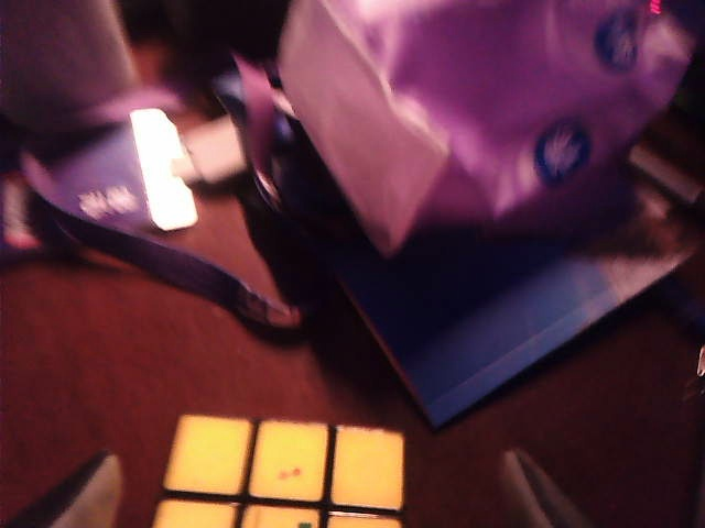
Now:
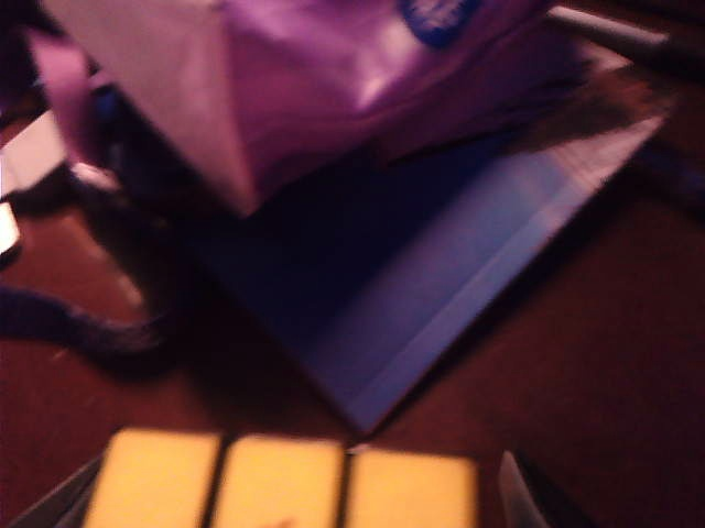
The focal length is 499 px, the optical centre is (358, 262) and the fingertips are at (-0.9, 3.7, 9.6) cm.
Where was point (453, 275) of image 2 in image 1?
[516, 334]
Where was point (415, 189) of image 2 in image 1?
[500, 265]
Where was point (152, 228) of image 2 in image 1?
[302, 238]
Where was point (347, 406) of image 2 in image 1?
[426, 407]
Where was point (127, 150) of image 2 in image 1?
[289, 167]
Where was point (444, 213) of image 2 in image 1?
[517, 288]
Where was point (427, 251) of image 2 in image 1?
[501, 312]
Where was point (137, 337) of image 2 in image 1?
[285, 316]
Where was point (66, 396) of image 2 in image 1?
[222, 345]
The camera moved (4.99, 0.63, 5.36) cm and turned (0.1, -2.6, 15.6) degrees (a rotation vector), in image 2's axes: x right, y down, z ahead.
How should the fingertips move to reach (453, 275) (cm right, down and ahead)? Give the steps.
In image 1: (516, 334)
Lens distortion: small
With the camera's turn undone = (516, 334) rotated by (-0.1, 2.6, -15.6) degrees = (555, 287)
Parallax in x = 555 − 453 = 102 px
Pixels from centre = 555 − 358 = 197 px
Depth = (focal length × move right − pixels from centre × move ahead) ÷ parallax = (499 × 4.99 − 197 × 5.36) ÷ 102 = (2490.01 − 1055.92) ÷ 102 = 1434.09 ÷ 102 = 14.1 cm
Right of the camera = (x − centre x) × depth ÷ focal length = (453 − 358) × 14.1 ÷ 499 = 2.7 cm
Down from the camera = (y − centre y) × depth ÷ focal length = (275 − 262) × 14.1 ÷ 499 = 0.4 cm
From the fingertips = (right, down, depth) − fingertips = (2.7, 0.4, 14.1) − (-0.9, 3.7, 9.6) = (3.6, -3.3, 4.5) cm
Would closing now pinch that exact spot? no
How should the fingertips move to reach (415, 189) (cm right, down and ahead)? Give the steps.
In image 1: (500, 265)
Lens distortion: small
With the camera's turn undone = (500, 265) rotated by (-0.1, 2.6, -15.6) degrees = (520, 224)
Parallax in x = 520 − 415 = 105 px
Pixels from centre = 520 − 358 = 162 px
Depth = (focal length × move right − pixels from centre × move ahead) ÷ parallax = (499 × 4.99 − 162 × 5.36) ÷ 105 = (2490.01 − 868.32) ÷ 105 = 1621.69 ÷ 105 = 15.4 cm
Right of the camera = (x − centre x) × depth ÷ focal length = (415 − 358) × 15.4 ÷ 499 = 1.8 cm
Down from the camera = (y − centre y) × depth ÷ focal length = (189 − 262) × 15.4 ÷ 499 = -2.3 cm
From the fingertips = (right, down, depth) − fingertips = (1.8, -2.3, 15.4) − (-0.9, 3.7, 9.6) = (2.7, -6.0, 5.8) cm
Would closing now pinch that exact spot? no
